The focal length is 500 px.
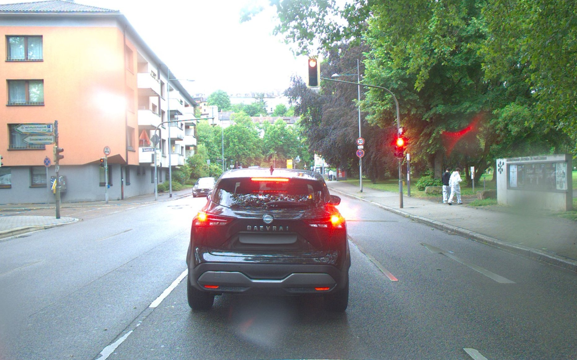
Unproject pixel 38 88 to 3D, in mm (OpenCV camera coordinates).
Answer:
(-16684, -5804, 33443)

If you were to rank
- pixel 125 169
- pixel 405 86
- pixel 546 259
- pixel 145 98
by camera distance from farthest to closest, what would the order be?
pixel 145 98 > pixel 125 169 > pixel 405 86 > pixel 546 259

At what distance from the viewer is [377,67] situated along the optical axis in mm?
32846

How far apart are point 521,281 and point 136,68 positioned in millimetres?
35770

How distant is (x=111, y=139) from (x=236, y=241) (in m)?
30.6

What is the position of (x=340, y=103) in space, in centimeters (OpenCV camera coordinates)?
(600, -844, 5777)

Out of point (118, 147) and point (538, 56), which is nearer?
point (538, 56)

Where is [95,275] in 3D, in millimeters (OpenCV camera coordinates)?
(-3057, 1444, 7983)

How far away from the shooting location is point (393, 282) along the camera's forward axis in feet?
24.4

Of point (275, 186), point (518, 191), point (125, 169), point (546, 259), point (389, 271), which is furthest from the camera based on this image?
point (125, 169)

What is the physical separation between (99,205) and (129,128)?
7.79m

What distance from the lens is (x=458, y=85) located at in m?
32.0

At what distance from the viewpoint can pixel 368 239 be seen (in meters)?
12.5

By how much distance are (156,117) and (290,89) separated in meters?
25.9

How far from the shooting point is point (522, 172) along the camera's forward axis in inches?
745

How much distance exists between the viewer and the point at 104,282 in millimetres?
7261

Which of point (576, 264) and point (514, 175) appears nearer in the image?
point (576, 264)

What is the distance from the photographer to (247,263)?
16.7 feet

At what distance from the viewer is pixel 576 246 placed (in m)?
9.88

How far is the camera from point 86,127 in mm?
33298

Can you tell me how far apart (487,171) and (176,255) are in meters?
31.4

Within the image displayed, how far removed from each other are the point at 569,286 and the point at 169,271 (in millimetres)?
6016
